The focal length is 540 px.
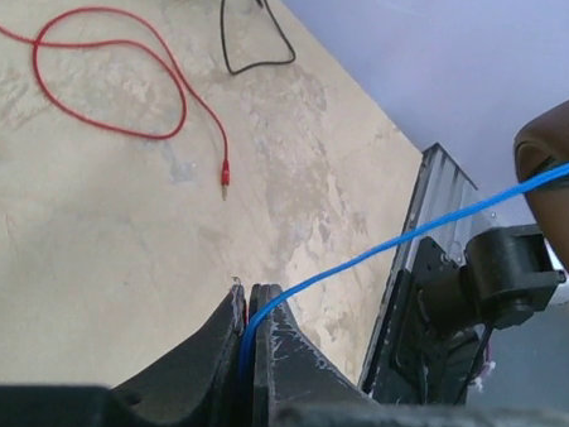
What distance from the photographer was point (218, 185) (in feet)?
1.629

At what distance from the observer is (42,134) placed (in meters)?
0.402

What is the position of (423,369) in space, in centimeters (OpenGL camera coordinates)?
(13.9, -15.6, -54.5)

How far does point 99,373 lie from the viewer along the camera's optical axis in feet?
1.162

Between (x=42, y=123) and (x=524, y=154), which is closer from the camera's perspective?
(x=524, y=154)

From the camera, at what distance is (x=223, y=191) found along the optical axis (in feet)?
1.634

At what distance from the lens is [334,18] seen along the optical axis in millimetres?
751

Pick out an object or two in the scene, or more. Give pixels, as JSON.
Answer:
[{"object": "cable", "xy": [452, 215]}]

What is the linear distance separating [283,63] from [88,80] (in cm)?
25.2

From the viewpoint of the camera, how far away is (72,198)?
1.298 feet

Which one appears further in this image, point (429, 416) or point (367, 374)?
point (367, 374)

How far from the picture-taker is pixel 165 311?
406 mm

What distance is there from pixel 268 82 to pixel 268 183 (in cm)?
13.9

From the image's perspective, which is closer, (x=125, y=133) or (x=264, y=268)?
(x=125, y=133)

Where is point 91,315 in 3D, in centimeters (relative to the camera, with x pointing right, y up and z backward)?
(-13.1, -6.9, -36.8)

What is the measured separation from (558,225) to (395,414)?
29.7 cm

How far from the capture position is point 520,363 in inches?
27.25

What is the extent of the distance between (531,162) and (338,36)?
21.85 inches
